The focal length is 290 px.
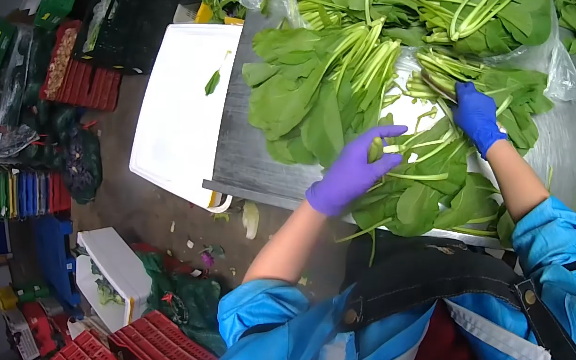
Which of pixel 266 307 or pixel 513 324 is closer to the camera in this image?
pixel 513 324

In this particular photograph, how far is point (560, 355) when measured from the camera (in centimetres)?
11.8

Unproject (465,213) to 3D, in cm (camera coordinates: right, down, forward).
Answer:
(33.0, 6.5, 46.8)

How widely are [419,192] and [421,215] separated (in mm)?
44

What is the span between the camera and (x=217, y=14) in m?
0.987

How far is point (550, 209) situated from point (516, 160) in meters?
0.106

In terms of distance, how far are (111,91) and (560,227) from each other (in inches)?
90.22

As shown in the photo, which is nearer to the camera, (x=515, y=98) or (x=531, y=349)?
(x=531, y=349)

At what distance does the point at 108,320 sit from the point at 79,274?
0.346m

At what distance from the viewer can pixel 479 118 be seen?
388 millimetres

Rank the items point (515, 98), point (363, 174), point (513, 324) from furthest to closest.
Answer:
point (515, 98), point (363, 174), point (513, 324)

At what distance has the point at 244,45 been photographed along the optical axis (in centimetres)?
66.6

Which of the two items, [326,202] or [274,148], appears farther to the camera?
[274,148]

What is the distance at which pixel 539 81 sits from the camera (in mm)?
387

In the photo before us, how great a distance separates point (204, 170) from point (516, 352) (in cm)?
89.3

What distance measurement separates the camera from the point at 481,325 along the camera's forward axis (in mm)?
166

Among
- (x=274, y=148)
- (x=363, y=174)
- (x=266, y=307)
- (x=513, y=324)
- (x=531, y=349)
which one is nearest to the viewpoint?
(x=531, y=349)

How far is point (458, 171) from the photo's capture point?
46.4 cm

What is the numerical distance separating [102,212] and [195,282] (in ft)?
4.226

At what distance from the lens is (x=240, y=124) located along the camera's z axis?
0.673m

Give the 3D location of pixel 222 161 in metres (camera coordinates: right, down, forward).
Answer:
(-0.159, -0.045, 0.689)

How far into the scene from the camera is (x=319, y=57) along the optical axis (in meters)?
0.533

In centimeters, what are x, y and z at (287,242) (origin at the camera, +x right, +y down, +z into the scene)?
(-0.2, 8.1, 37.2)
